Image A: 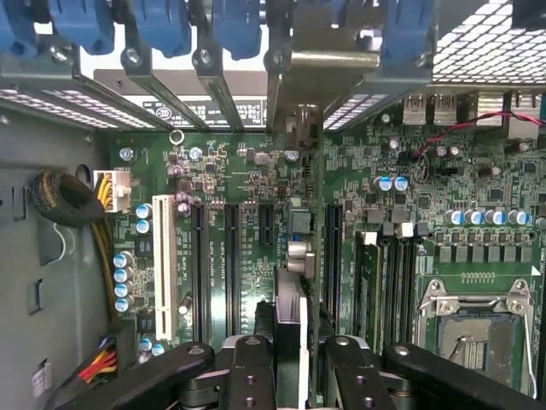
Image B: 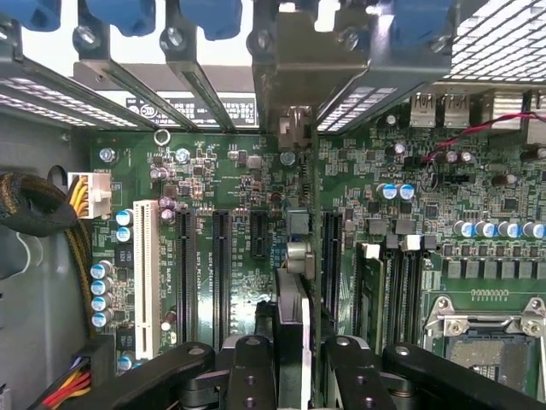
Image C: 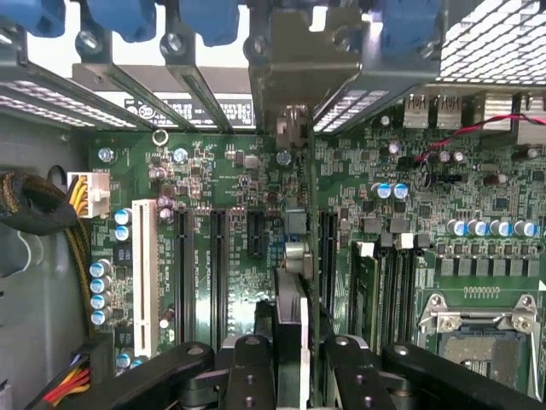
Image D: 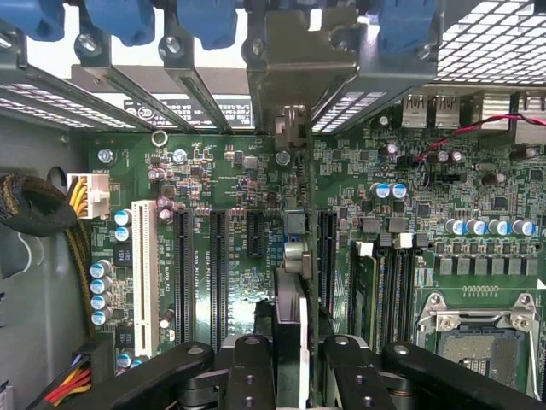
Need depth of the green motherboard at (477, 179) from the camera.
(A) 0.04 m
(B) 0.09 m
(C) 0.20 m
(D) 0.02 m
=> (C)
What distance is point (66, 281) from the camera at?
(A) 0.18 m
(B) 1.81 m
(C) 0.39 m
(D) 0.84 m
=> (A)
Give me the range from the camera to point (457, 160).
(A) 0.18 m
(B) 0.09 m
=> (A)
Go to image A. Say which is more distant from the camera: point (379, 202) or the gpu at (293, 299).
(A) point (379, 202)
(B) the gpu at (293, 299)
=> (A)
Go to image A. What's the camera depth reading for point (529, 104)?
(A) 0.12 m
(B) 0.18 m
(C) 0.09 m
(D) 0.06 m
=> (B)
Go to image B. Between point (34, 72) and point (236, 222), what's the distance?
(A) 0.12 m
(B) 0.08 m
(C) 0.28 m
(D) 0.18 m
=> (A)
